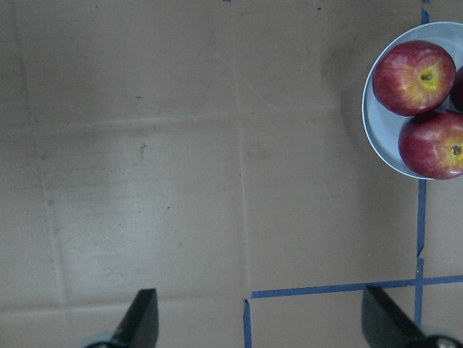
Q: To steer the gripper toward the apple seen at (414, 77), which vertical direction in the image is correct?
A: up
Q: Is the plate seen at (383, 125) to the left of the tool center point of the end effector?
A: No.
Q: right or left: gripper position relative to the apple in the photo?
A: left
